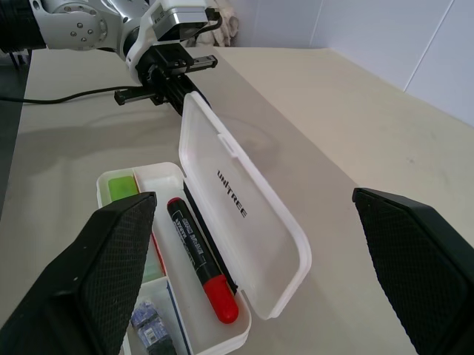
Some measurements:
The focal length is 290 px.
**Do you know how wide the red marker is? [metres]**
0.016 m

